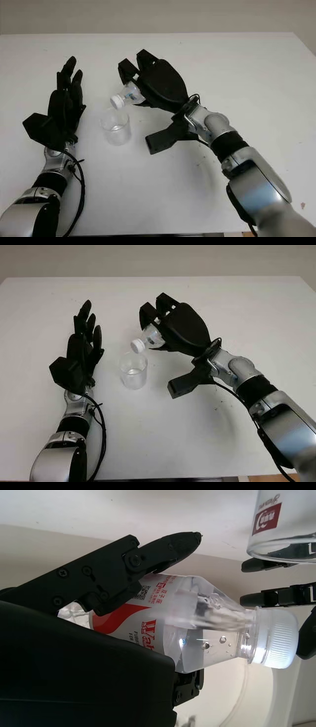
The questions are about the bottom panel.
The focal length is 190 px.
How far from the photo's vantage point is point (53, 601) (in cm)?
6.9

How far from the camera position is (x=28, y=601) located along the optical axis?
65 mm

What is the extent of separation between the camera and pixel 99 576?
0.079 m
